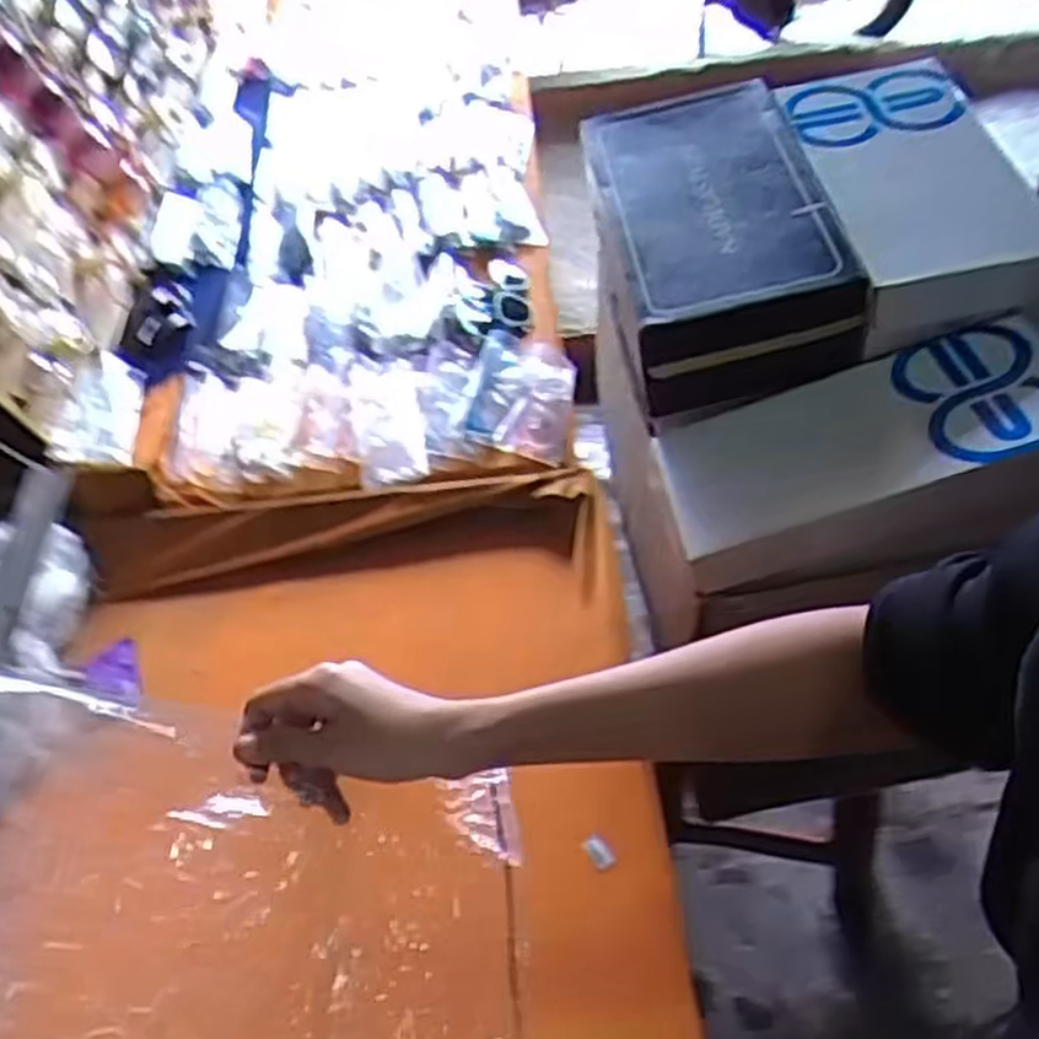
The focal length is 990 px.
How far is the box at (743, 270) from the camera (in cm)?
78.8
